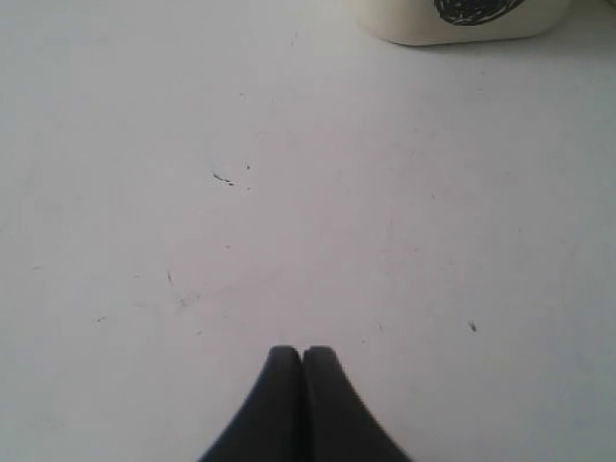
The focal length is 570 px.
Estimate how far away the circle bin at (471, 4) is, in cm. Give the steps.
True size ≈ 14.1 cm
Opposite edges: (355, 13), (564, 13)
Apparent size = 564 − 355 = 209 px
Depth = focal length × true size ÷ apparent size = 570 × 14.1 ÷ 209 = 38.5 cm
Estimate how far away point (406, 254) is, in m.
0.278
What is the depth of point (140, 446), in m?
0.214
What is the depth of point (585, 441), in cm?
21.6
